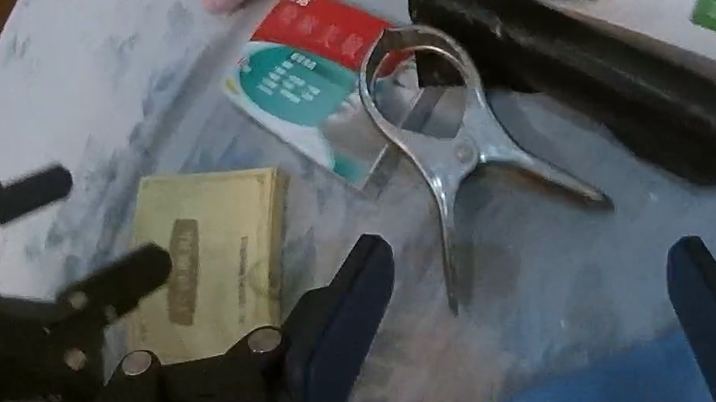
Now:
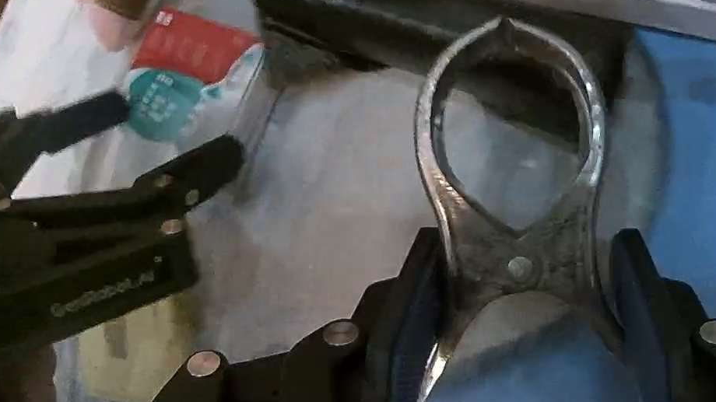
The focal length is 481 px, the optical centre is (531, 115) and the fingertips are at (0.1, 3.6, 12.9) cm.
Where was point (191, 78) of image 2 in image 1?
[339, 66]
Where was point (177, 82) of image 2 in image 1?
[321, 66]
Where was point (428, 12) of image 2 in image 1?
[590, 56]
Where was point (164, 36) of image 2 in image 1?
[300, 15]
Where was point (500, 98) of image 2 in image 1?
[634, 138]
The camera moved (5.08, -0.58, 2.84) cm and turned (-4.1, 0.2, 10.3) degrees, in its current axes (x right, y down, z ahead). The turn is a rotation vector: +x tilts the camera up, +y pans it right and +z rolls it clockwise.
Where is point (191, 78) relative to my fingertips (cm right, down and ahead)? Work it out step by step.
Same point in image 1: (339, 66)
Lens distortion: too large to triangulate
Depth ≈ 17.2 cm
Right of the camera ≈ -14.9 cm
Down from the camera ≈ -1.6 cm
From the fingertips = (right, down, depth) - fingertips = (-14.9, -1.6, 17.2) - (0.1, 3.6, 12.9) = (-15.0, -5.2, 4.3) cm
Is that point where the fingertips would close? no
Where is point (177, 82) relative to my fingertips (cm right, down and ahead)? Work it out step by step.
Same point in image 1: (321, 66)
Lens distortion: too large to triangulate
Depth ≈ 17.3 cm
Right of the camera ≈ -15.9 cm
Down from the camera ≈ -1.5 cm
From the fingertips = (right, down, depth) - fingertips = (-15.9, -1.5, 17.3) - (0.1, 3.6, 12.9) = (-16.0, -5.1, 4.4) cm
Is that point where the fingertips would close? no
